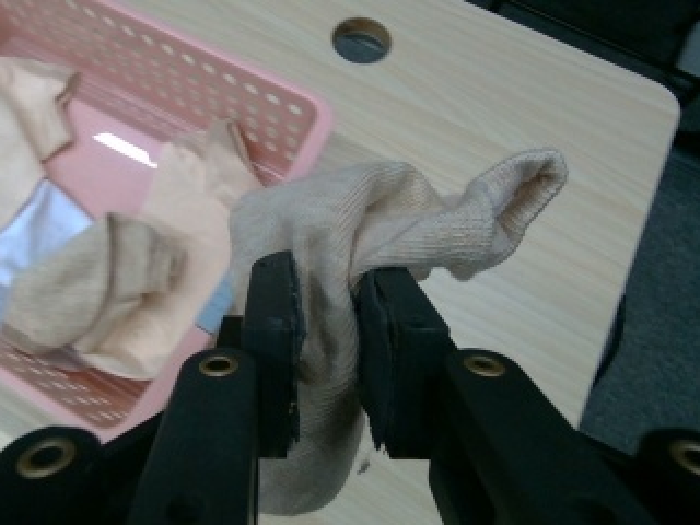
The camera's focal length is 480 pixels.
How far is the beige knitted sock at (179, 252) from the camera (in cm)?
30.4
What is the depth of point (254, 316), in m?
0.078
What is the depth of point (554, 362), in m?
0.304
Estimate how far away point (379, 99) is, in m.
0.368
